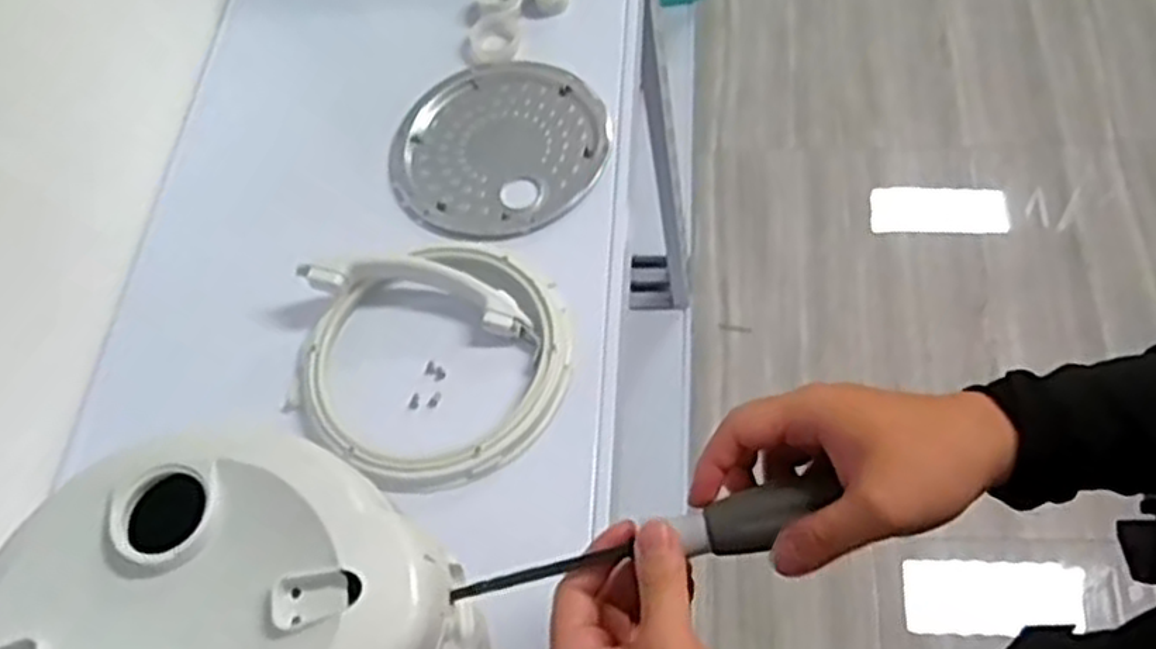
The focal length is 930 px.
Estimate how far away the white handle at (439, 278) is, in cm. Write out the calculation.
Opposite edges: (297, 266), (533, 324)
True span ~ 18.2 cm
Apparent span = sqrt((533 - 297)**2 + (324 - 266)**2) = 243 px
Distance = focal length * true span / apparent span = 930 * 18.2 / 243 = 69.7 cm
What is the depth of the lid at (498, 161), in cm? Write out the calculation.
Opposite edges: (390, 149), (610, 149)
True span ~ 18.7 cm
Apparent span = 610 - 390 = 220 px
Distance = focal length * true span / apparent span = 930 * 18.7 / 220 = 79.0 cm
